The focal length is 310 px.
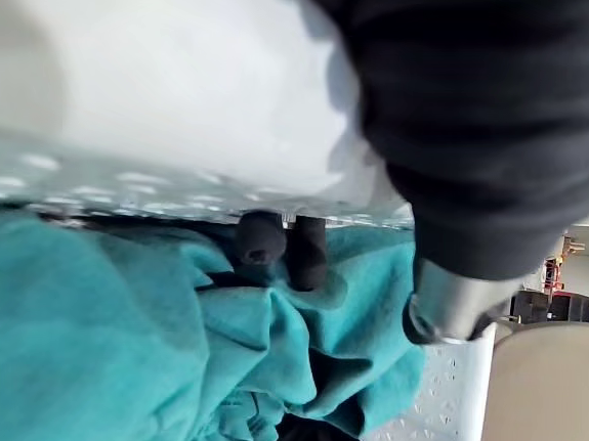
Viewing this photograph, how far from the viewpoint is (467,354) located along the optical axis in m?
0.187

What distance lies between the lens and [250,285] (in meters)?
0.123

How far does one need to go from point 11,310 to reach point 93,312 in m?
0.018

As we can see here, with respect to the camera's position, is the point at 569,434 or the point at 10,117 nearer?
the point at 10,117

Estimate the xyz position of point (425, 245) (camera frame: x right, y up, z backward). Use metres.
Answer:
(0.028, -0.005, -0.065)

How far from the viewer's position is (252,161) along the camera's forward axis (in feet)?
0.199

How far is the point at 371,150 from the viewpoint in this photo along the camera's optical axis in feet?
0.210

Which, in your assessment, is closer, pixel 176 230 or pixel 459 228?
pixel 459 228

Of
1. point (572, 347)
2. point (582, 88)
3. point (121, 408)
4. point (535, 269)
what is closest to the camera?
point (582, 88)

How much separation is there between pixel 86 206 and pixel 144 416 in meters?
0.070

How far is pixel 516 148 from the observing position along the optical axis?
4.4cm

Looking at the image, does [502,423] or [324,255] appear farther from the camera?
[502,423]

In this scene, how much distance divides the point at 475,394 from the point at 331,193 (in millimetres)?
190

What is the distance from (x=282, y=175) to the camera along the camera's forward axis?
0.216ft

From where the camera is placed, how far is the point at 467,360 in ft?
0.615

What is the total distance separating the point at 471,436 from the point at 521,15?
0.238 m

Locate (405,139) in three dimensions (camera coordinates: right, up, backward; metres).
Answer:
(0.019, 0.014, -0.054)

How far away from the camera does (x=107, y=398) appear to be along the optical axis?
91 millimetres

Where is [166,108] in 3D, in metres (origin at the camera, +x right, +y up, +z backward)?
(-0.019, 0.017, -0.048)

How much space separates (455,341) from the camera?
8.0 centimetres

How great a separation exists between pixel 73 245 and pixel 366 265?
0.348 feet

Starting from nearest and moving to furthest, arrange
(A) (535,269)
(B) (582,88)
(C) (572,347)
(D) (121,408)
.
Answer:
(B) (582,88) < (A) (535,269) < (D) (121,408) < (C) (572,347)

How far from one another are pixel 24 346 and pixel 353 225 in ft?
0.358
